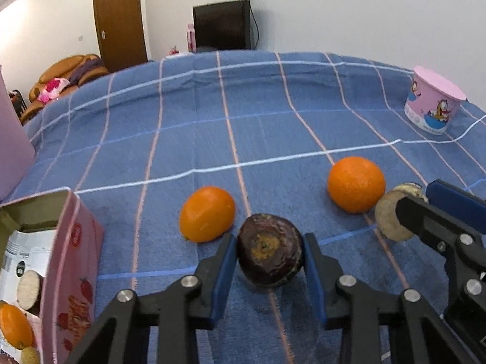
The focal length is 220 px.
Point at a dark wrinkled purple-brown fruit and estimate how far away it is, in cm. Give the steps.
Pixel: (269, 244)
Edges: (270, 214), (270, 288)
Size in pixels = 288 - 214 = 74 px
Real size ~ 4.0 cm
Distance from the camera = focal length * real size / size in pixels = 220 * 4.0 / 74 = 11.9 cm
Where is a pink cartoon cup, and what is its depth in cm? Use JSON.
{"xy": [434, 98], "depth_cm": 23.6}
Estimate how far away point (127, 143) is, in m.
0.223
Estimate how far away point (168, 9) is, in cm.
200.0
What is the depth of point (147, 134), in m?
0.235
